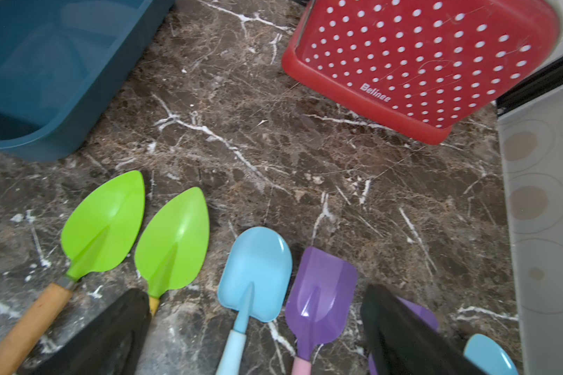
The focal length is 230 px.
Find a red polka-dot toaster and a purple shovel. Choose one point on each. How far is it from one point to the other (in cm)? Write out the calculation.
Red polka-dot toaster: at (421, 35), depth ≈ 25.5 cm
Purple shovel: at (325, 281), depth ≈ 26.0 cm
Gap in the image plane ≈ 27.2 cm
Depth gap = 26.0 - 25.5 = 0.5 cm
Total distance = √(gap in the image plane² + depth gap²) = √(27.2² + 0.5²) = 27.2 cm
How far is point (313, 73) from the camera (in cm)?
34.5
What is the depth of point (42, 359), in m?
0.216
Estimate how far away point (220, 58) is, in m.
0.370
